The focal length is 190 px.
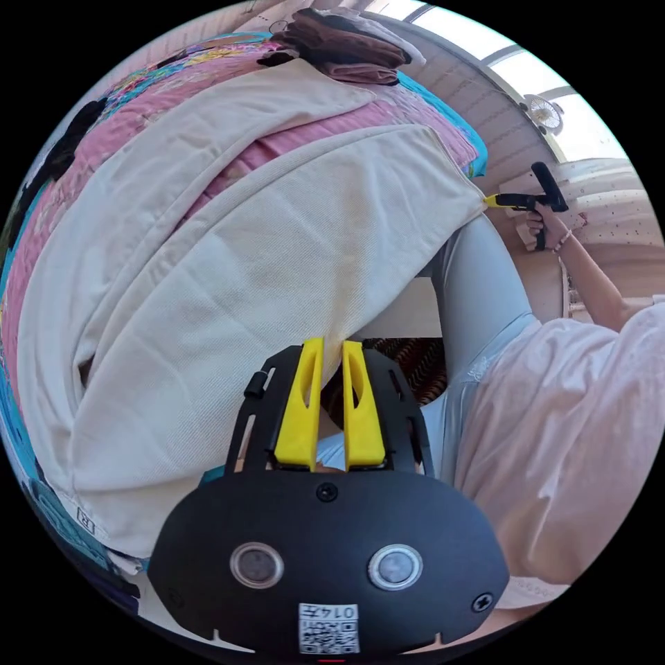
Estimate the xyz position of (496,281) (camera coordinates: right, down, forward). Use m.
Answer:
(0.274, -0.099, 0.258)

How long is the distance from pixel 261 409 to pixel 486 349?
0.296m

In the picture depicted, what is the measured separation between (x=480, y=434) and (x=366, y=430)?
0.614ft

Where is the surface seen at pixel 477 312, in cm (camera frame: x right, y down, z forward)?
(22.8, -4.4, 26.5)

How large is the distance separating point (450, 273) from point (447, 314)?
7.9cm

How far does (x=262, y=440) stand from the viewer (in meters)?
0.064

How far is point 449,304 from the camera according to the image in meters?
0.318

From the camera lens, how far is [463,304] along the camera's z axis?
0.288 m

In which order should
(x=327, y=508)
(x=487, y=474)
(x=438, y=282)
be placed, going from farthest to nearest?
1. (x=438, y=282)
2. (x=487, y=474)
3. (x=327, y=508)

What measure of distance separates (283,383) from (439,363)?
370 mm

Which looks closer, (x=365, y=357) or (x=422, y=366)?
(x=365, y=357)

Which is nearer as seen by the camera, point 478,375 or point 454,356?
point 478,375

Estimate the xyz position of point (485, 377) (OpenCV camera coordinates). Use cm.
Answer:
(18.5, 4.6, 19.7)

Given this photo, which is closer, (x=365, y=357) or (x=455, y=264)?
(x=365, y=357)

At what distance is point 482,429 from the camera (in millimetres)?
163

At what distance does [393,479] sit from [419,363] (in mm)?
406

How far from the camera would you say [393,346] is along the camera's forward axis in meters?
0.555

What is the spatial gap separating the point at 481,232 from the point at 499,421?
0.356 meters

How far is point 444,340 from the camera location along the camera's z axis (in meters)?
0.341

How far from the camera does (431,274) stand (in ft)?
1.331

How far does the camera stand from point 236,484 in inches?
1.76

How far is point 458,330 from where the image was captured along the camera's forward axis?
29.3 centimetres

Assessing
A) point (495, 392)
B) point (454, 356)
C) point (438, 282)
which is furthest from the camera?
point (438, 282)
